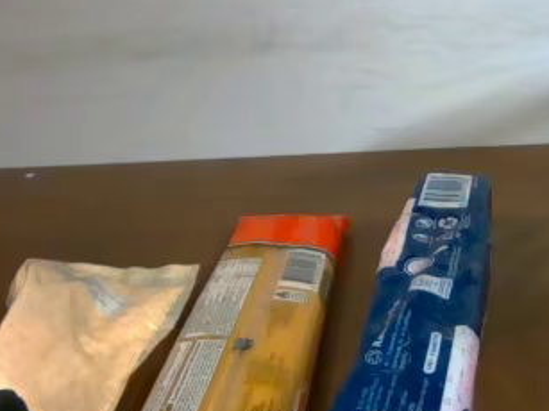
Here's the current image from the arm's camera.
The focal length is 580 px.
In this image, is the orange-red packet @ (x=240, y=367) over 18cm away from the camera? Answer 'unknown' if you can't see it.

Yes.

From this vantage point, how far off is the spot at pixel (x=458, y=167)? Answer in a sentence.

The camera is 56.4cm from the spot at pixel (x=458, y=167).

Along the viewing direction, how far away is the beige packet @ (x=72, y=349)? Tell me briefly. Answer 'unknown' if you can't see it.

Close to 35.2cm.

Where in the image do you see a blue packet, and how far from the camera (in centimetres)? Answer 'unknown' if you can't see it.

(x=401, y=367), 23.8cm

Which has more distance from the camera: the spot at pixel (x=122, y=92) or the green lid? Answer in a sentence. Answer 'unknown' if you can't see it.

unknown

